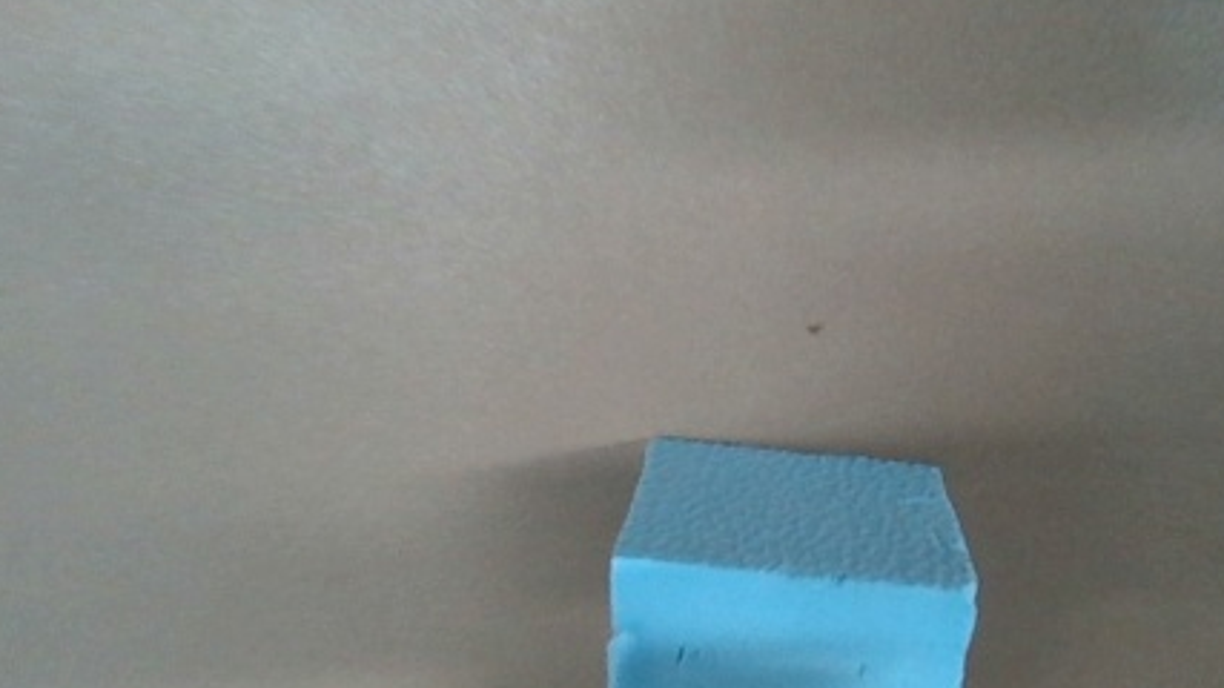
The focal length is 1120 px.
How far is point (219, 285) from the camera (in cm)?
21.1
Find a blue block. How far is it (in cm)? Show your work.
Pixel: (795, 591)
Opposite edges: (610, 654), (961, 685)
Size in pixels = √((961 - 610)² + (685 - 654)²) = 352 px
Real size ≈ 5.5 cm
Distance from the camera = focal length × real size / size in pixels = 1120 × 5.5 / 352 = 17.5 cm
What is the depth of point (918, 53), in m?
0.196
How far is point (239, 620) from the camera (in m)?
0.234
